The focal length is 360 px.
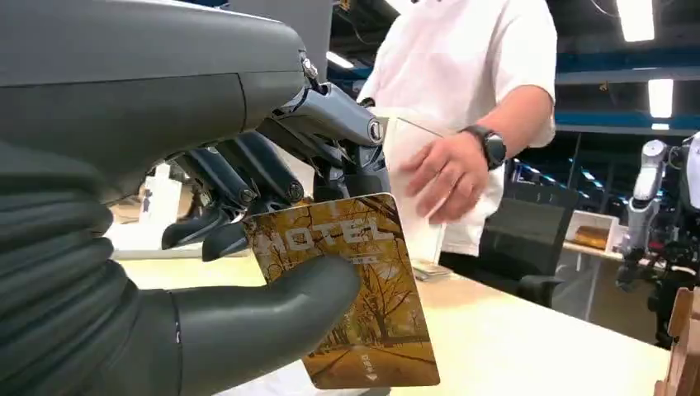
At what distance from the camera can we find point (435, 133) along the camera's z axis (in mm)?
590

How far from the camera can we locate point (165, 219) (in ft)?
1.500

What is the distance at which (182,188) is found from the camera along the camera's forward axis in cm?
48.6
